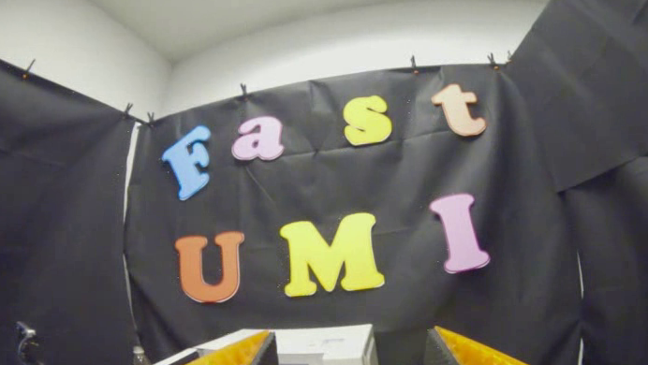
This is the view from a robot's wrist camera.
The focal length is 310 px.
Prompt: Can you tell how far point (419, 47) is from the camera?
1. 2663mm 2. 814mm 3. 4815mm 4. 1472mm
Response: 4. 1472mm

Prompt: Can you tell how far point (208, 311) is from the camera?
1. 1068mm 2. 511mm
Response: 1. 1068mm

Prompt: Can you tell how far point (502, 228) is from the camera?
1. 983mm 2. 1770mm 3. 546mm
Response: 1. 983mm

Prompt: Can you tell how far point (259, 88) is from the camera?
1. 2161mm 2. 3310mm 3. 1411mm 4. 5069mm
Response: 3. 1411mm

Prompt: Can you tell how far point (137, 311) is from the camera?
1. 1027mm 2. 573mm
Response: 1. 1027mm

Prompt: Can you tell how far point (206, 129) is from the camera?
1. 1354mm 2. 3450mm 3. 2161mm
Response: 1. 1354mm

